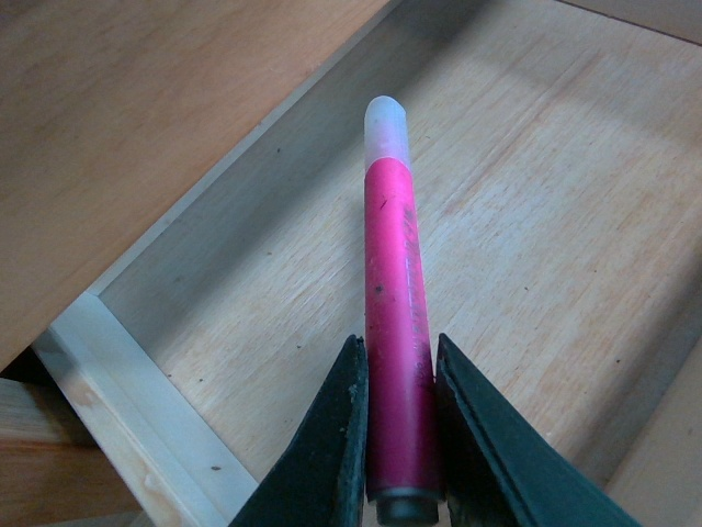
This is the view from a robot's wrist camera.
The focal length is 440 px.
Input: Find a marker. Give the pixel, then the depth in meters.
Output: (392, 296), 0.105m
